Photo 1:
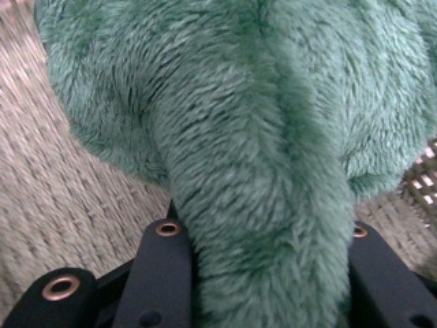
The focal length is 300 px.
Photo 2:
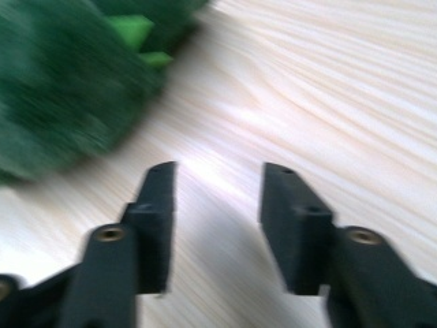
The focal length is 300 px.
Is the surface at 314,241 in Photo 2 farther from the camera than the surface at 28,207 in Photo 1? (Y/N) N
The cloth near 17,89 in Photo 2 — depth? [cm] around 10.5 cm
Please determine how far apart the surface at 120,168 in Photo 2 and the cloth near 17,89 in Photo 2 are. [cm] around 5.5 cm
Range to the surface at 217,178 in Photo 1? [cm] around 6.6 cm
